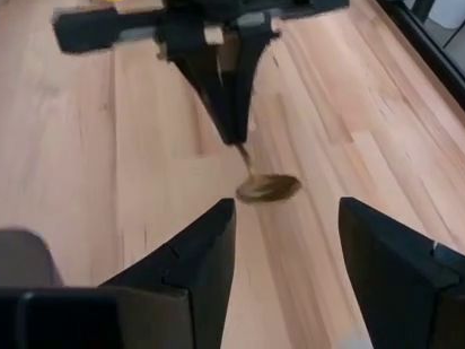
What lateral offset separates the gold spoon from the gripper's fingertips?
left: 0.7 centimeters
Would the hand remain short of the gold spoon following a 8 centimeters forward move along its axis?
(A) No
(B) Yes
(B) Yes
